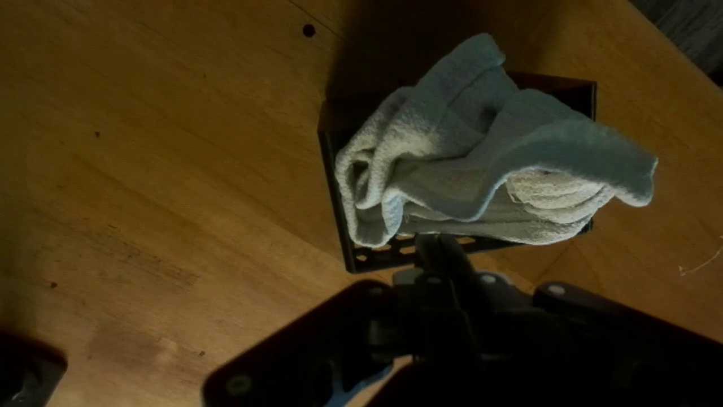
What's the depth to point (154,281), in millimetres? 365
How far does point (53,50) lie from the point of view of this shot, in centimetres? 29.5
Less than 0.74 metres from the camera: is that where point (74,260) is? yes
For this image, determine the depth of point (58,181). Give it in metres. 0.329
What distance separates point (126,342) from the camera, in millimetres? 385
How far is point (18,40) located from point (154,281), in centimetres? 20.6
